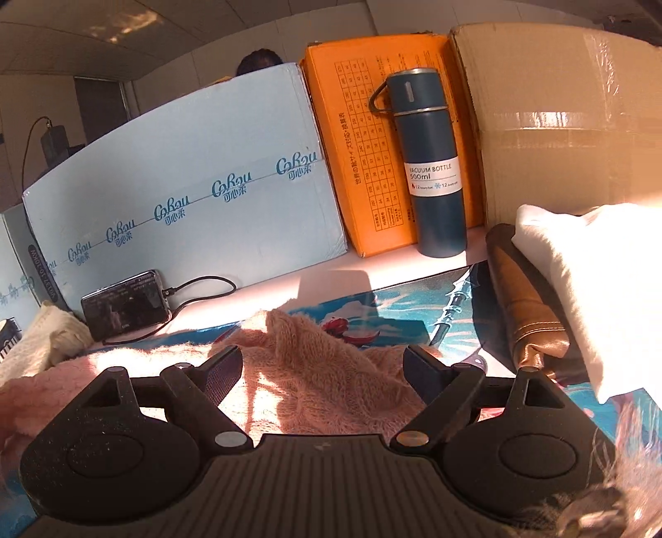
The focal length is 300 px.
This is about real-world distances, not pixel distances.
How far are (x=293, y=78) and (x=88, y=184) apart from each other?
12.11 inches

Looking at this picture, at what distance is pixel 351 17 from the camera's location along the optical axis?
2856 millimetres

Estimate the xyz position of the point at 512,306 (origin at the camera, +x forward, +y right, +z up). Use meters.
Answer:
(0.187, 0.135, -0.022)

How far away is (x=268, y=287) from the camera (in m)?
0.40

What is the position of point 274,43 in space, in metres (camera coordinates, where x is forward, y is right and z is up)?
(3.055, -0.573, 2.929)

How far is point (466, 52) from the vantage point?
0.26m

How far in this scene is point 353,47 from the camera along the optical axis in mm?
296

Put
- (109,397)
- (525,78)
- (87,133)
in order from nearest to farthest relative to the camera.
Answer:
(109,397) < (525,78) < (87,133)

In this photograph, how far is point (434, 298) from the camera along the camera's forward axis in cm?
28.0

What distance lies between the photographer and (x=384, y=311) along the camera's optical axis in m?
0.28

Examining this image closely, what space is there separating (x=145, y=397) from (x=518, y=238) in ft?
0.95

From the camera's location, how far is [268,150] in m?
0.36

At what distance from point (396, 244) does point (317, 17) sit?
13.314ft

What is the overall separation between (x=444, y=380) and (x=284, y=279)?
33.1 centimetres

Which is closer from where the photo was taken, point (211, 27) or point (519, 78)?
point (519, 78)

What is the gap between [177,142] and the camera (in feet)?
1.08

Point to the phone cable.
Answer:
(214, 278)
